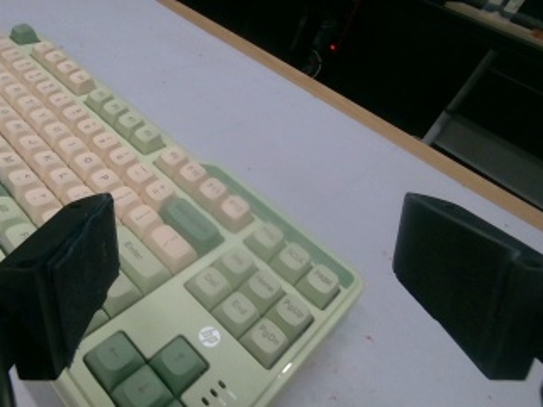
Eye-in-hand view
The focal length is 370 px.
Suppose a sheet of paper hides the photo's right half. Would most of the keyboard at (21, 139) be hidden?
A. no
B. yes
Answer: A
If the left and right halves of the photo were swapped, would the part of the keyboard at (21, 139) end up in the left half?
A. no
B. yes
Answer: A
